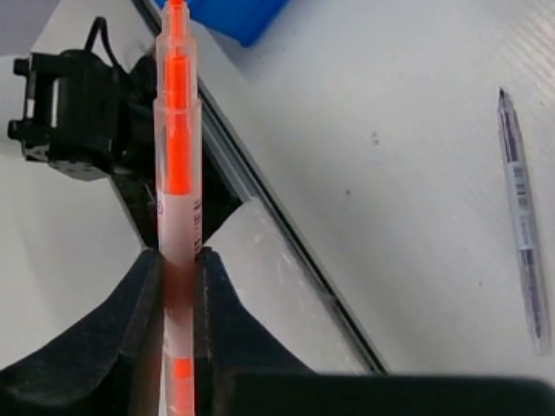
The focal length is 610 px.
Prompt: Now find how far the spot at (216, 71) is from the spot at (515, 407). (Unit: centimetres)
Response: Just about 49.9 centimetres.

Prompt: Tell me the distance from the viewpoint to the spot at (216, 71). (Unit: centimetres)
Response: The camera is 51.4 centimetres from the spot at (216, 71).

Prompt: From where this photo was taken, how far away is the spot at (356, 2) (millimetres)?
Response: 432 millimetres from the camera.

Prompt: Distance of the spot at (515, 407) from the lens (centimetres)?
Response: Estimated at 3.6 centimetres.

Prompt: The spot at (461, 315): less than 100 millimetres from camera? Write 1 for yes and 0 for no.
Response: 0

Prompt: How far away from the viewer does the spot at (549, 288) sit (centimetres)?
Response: It's 33.1 centimetres away.

